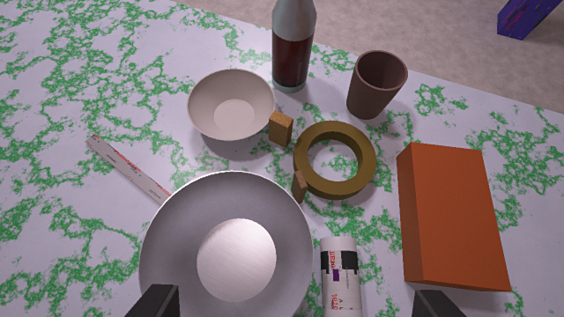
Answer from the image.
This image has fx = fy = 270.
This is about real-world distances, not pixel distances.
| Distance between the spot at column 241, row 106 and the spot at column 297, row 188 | 17.4 centimetres |
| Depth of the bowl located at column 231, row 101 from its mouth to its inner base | 3.4 centimetres |
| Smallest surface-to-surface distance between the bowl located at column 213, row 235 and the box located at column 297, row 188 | 1.7 centimetres |
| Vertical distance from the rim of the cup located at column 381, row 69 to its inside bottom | 7.7 centimetres |
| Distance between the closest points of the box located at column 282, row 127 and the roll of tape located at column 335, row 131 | 1.2 centimetres |
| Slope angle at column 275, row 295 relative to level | 49° |
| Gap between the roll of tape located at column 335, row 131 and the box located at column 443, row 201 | 3.7 centimetres |
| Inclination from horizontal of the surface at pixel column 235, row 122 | 0° |
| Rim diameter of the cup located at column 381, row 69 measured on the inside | 6.6 centimetres |
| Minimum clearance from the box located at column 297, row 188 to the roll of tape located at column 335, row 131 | 1.0 centimetres |
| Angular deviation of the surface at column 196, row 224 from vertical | 40° |
